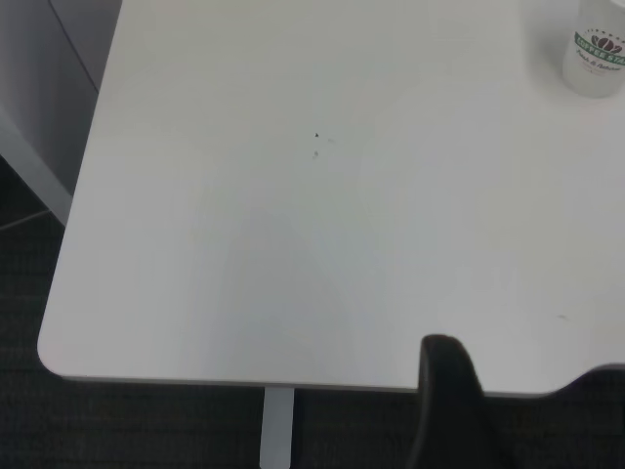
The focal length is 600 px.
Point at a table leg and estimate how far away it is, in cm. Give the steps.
Position in the image: (276, 434)
Edges: (262, 427), (291, 429)
Size in pixels = sqrt((291 - 262)**2 + (429 - 427)**2) = 29 px
Real size ~ 6.3 cm
Distance from the camera = focal length * real size / size in pixels = 600 * 6.3 / 29 = 130.3 cm
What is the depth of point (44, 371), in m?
1.376
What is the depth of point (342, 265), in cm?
51.1
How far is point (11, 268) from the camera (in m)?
1.493
